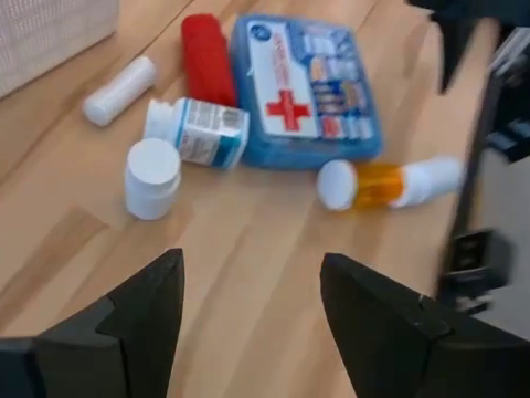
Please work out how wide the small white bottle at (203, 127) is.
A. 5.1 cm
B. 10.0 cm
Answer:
A
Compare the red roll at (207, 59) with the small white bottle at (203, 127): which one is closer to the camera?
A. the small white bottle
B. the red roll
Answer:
A
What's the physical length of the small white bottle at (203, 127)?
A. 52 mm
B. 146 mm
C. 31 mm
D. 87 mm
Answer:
D
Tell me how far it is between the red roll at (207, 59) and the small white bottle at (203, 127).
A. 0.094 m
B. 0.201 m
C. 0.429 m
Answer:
A
